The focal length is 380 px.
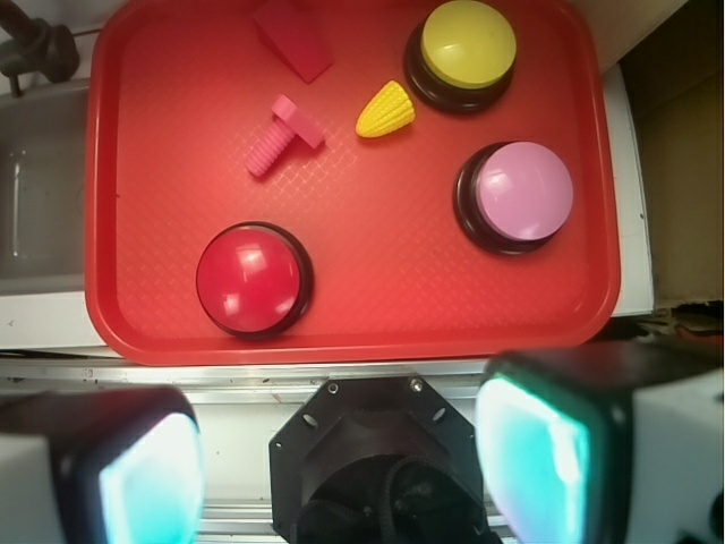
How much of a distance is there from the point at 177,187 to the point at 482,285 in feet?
0.819

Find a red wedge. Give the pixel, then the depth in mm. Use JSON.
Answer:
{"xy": [291, 39], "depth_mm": 286}

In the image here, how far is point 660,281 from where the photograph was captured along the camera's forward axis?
0.983ft

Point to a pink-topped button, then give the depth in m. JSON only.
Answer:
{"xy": [518, 194], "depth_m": 0.261}

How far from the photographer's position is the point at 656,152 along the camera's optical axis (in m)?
0.297

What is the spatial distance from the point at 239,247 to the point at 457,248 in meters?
0.164

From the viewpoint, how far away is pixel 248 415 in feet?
0.926

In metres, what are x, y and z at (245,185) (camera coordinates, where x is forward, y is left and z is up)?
(0.289, 0.077, 0.071)

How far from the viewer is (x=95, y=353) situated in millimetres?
289

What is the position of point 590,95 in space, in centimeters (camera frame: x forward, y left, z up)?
(29.2, -20.4, 15.0)

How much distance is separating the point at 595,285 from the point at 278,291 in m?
0.249

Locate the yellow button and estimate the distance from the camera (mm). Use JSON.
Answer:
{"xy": [466, 47], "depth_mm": 264}

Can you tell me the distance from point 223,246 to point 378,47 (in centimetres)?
20.6

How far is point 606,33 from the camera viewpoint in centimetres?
27.4

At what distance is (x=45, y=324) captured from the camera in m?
0.291

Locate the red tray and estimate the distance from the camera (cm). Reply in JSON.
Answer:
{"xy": [373, 273], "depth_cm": 28.9}

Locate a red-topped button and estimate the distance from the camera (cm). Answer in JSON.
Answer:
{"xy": [252, 280], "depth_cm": 25.1}

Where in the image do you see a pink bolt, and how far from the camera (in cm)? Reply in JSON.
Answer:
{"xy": [282, 134], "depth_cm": 26.7}

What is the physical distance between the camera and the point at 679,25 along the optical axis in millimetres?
254

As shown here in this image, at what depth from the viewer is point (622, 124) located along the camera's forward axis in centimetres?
30.9
